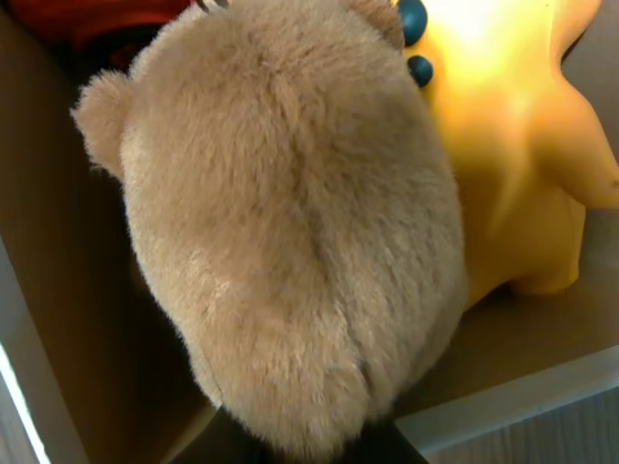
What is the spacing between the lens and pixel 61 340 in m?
0.09

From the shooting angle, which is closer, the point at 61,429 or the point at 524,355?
the point at 61,429

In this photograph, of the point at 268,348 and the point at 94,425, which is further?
the point at 94,425

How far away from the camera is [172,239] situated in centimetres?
7.0

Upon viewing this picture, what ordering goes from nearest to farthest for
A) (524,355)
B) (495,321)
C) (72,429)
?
(72,429), (524,355), (495,321)

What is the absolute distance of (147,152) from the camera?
7.1cm

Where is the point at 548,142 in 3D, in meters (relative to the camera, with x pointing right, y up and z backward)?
(0.070, 0.026, -0.124)

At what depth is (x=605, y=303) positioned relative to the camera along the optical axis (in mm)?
134

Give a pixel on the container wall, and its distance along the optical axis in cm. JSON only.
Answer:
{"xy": [562, 375], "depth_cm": 10.8}

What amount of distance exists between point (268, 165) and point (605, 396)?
0.882 feet

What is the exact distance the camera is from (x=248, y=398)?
6.8cm

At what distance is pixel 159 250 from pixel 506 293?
5.16 inches

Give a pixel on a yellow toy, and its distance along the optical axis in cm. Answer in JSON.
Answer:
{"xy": [511, 155], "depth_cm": 12.8}

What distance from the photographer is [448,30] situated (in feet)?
0.39

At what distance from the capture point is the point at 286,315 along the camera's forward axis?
67 millimetres

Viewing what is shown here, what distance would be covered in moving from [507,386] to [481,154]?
6.7 cm

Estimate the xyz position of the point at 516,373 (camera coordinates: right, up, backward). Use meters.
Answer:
(0.054, -0.037, -0.110)

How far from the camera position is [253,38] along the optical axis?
6.9 cm

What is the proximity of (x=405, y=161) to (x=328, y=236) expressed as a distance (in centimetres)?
1.9

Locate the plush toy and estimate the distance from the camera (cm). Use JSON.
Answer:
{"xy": [293, 219], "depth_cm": 6.8}
